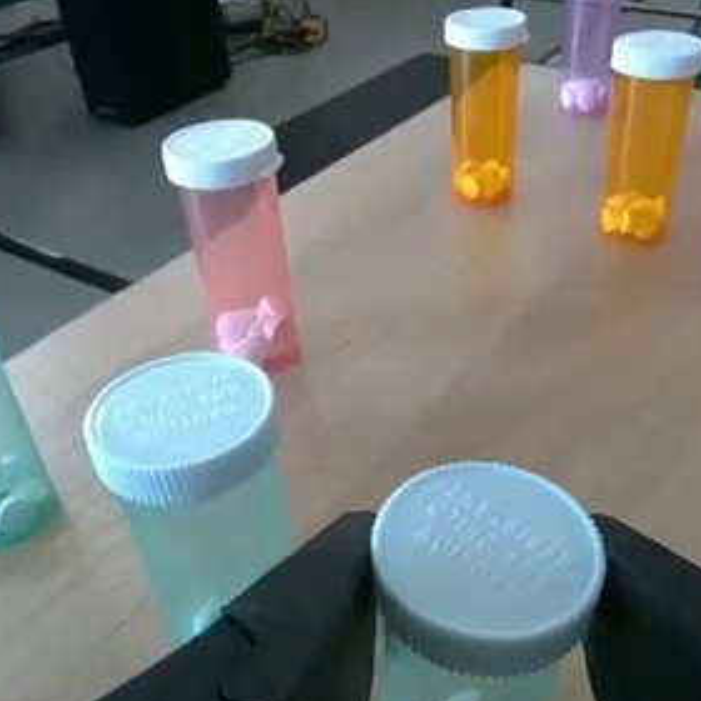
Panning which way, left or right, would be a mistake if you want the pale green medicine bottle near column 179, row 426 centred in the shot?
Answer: right
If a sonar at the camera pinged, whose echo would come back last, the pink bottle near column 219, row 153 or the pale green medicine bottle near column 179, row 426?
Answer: the pink bottle
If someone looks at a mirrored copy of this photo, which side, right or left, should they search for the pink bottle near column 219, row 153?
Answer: right
